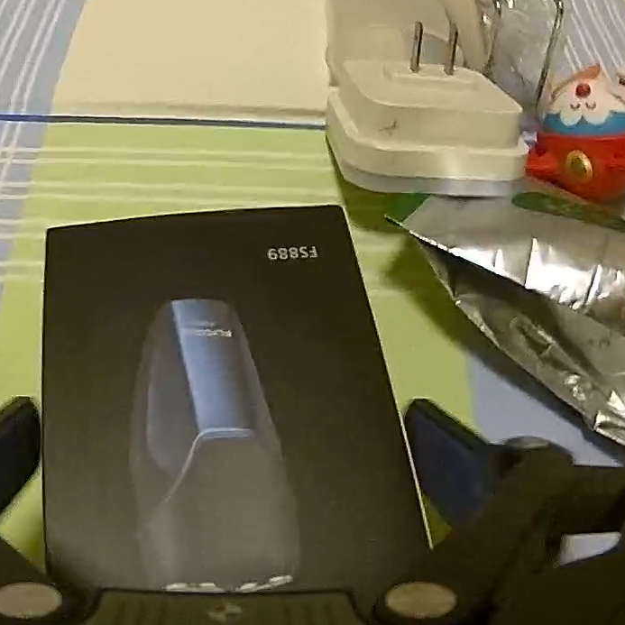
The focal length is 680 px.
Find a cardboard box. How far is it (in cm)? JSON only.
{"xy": [225, 436], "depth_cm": 12.7}
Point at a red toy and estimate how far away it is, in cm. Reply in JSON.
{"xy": [595, 123], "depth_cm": 21.3}
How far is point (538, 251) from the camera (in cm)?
18.4
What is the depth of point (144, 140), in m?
0.253
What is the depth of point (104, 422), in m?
0.139
